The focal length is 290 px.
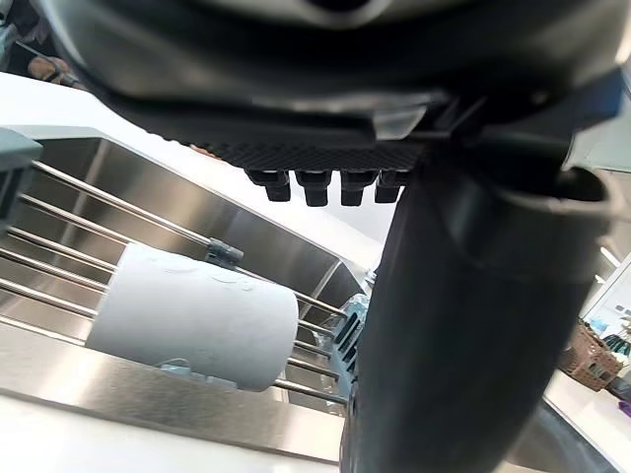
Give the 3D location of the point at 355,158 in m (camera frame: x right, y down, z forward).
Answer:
(0.006, -0.022, 0.070)

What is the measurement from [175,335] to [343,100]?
0.496 feet

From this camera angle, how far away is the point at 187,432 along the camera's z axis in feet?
0.380

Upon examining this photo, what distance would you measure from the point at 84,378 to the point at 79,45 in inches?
4.79

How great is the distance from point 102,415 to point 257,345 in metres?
0.077

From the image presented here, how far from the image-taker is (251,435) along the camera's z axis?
0.128 meters

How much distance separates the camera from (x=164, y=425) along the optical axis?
113 millimetres

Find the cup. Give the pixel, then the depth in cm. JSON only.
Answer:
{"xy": [192, 315], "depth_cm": 15.8}

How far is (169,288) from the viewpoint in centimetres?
15.8

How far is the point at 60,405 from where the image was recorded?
10.1 centimetres

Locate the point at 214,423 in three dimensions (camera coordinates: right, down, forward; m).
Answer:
(-0.048, 0.072, 0.124)

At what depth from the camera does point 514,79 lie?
42mm

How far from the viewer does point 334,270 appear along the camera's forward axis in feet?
1.649

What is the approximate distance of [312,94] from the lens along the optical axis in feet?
0.151

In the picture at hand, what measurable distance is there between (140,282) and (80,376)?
0.051 meters

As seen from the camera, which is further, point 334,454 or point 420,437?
point 334,454

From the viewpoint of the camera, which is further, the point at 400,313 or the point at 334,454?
the point at 334,454

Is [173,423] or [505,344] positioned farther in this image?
[173,423]
